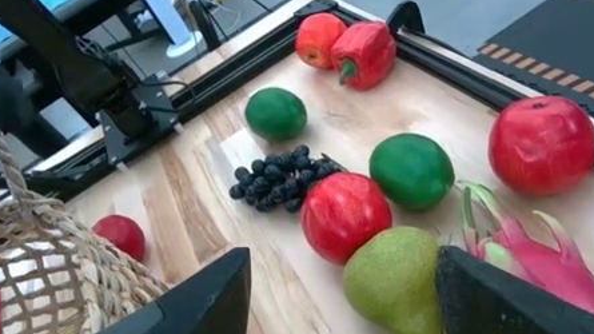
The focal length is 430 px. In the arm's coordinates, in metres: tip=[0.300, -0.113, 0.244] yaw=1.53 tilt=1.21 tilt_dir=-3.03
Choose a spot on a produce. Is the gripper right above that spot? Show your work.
Produce: pixel (343, 211)
Where the gripper would land: below the picture
Error right in the picture ≈ -0.046 m
Error up in the picture ≈ 0.188 m
Picture right, in the arm's axes = (cos(yaw), sin(yaw)) = (cos(1.53), sin(1.53)) = (0.041, 0.999)
Picture up, in the arm's axes = (-sin(yaw), cos(yaw)) = (-0.999, 0.041)
Move = error right × picture right + error up × picture up = -0.046 × (0.041, 0.999) + 0.188 × (-0.999, 0.041) = (-0.190, -0.038) m
Target = tip + move = (0.300, -0.113) + (-0.190, -0.038) = (0.110, -0.151) m
Distance to move = √((-0.190)² + (-0.038)²) = 0.194 m
Lined up (within 0.02 m)? 0.194 ≥ 0.02, so no
